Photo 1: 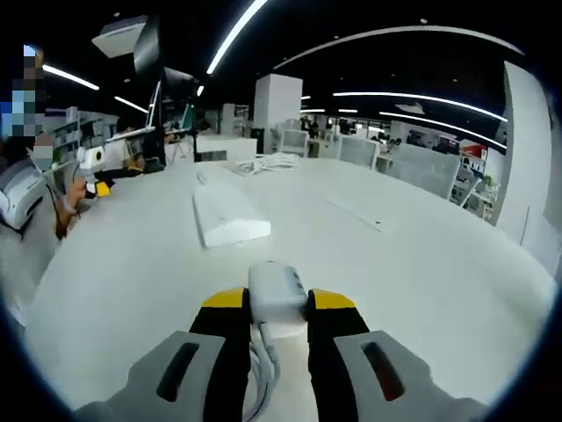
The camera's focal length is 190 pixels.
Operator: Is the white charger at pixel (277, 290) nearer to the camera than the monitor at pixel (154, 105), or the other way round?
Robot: the white charger
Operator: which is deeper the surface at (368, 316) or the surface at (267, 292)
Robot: the surface at (368, 316)
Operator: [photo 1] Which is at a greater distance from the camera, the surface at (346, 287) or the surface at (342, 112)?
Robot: the surface at (342, 112)
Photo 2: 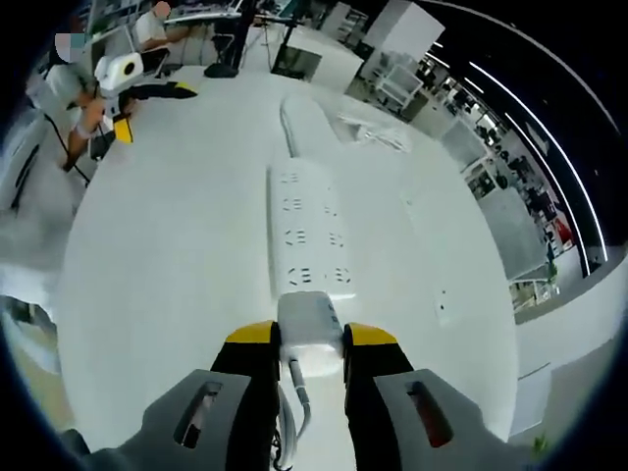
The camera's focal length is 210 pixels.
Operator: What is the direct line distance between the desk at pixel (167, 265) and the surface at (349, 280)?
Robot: 21.4 centimeters
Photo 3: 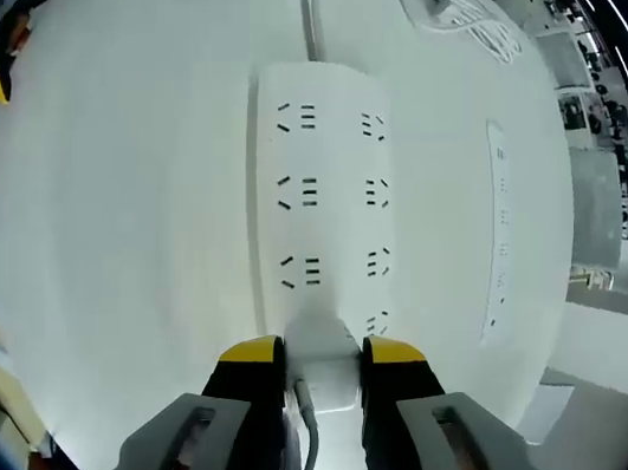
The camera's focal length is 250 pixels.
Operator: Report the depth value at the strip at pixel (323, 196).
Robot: 14.7 centimeters
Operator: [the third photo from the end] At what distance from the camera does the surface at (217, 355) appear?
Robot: 4.9 centimeters
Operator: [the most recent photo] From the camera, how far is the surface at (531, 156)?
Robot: 30.1 centimeters
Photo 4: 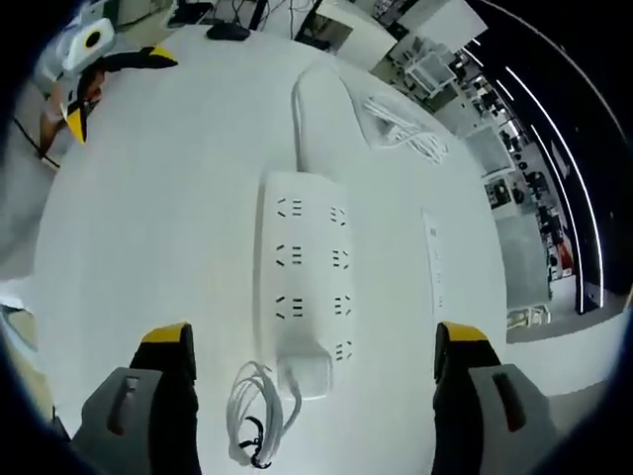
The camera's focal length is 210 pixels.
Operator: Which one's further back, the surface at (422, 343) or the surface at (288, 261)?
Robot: the surface at (422, 343)
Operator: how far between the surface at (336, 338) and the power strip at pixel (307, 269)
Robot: 7.1 centimeters
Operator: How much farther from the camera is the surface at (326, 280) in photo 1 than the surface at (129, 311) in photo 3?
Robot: 6.5 centimeters
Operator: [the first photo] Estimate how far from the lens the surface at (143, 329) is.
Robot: 10.5 centimeters
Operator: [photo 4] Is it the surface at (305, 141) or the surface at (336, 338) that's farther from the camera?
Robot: the surface at (305, 141)
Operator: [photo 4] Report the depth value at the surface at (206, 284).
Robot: 16.9 centimeters
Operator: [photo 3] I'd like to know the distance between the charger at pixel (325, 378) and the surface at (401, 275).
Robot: 13.3 centimeters
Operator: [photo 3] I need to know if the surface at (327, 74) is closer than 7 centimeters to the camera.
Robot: no
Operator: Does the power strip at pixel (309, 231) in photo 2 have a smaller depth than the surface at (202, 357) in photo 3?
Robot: no
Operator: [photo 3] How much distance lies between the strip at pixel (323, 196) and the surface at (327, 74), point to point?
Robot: 8.6 centimeters
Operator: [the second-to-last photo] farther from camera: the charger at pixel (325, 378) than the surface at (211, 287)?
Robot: no
